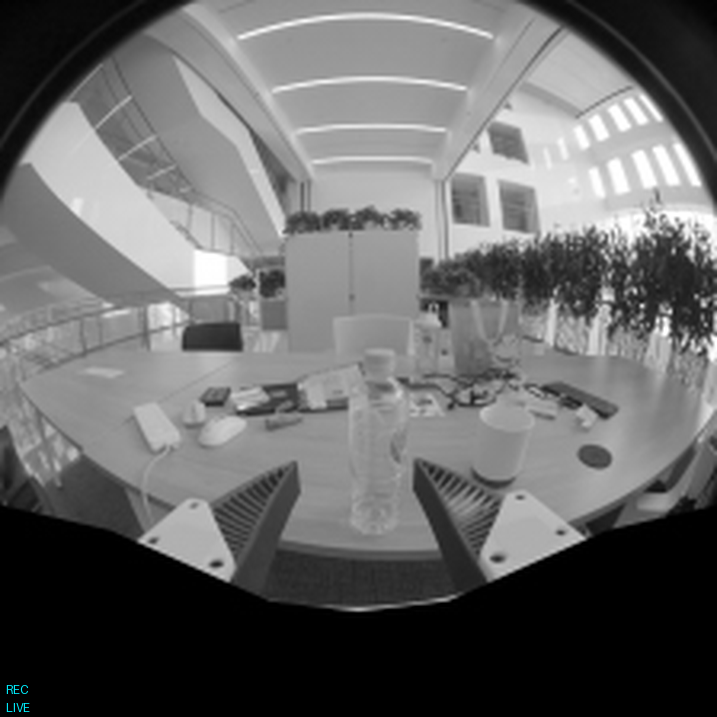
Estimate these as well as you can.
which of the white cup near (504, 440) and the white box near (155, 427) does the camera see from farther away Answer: the white box
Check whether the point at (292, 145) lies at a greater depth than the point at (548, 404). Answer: yes
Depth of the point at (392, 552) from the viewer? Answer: 26.6 centimetres
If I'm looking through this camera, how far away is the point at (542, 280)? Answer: 304.7 centimetres
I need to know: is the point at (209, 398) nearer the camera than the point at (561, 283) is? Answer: yes
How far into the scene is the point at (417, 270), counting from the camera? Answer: 311.6 centimetres
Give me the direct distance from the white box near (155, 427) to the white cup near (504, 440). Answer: 65.9 centimetres
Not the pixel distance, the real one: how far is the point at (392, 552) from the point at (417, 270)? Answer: 317.5 centimetres
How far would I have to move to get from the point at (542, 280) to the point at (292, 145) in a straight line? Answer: 675.9 centimetres
